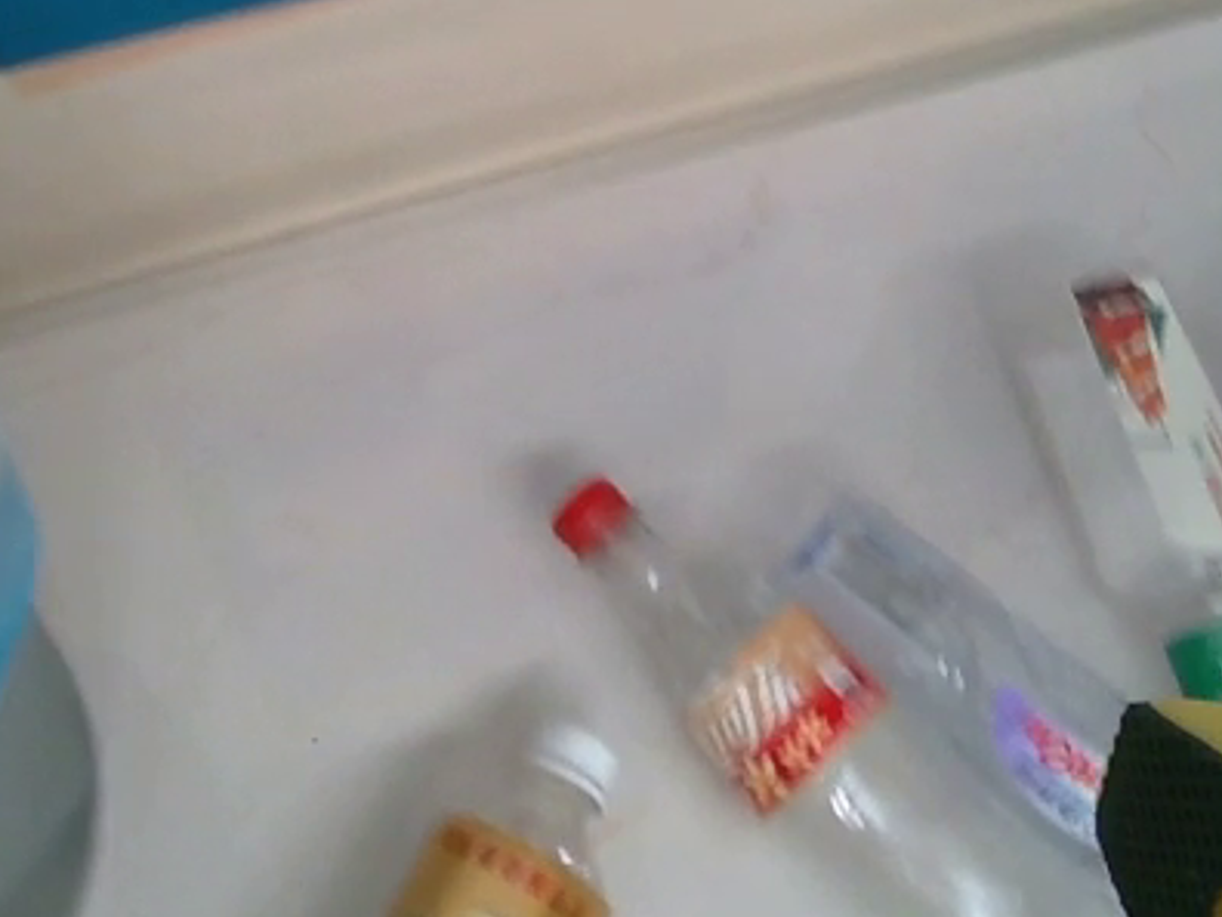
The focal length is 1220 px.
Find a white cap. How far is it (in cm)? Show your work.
Position in the image: (572, 751)
Edges: (540, 734), (613, 781)
Size in the image = sqrt((613 - 540)**2 + (781 - 734)**2) = 87 px
True size ~ 2.9 cm
Depth = focal length * true size / size in the image = 1220 * 2.9 / 87 = 40.7 cm
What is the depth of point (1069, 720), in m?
0.409
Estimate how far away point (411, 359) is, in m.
0.547
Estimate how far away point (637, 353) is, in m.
0.551
